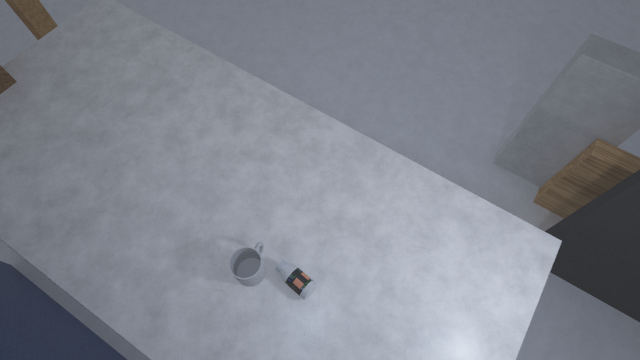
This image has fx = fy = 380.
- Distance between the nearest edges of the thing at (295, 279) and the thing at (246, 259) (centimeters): 2.6
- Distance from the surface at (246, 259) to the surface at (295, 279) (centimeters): 15.1
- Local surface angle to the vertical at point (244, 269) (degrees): 90
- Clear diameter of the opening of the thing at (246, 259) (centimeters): 7.2
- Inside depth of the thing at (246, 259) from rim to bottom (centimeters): 7.9
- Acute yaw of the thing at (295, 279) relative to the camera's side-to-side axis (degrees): 41
